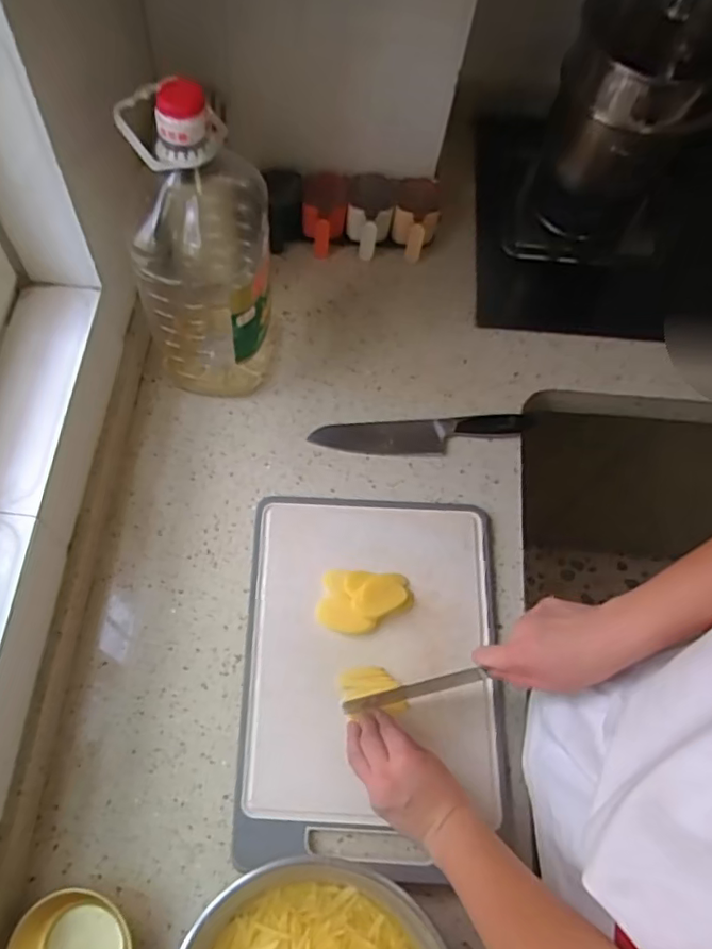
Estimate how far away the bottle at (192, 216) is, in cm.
69.2
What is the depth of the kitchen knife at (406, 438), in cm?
79.3
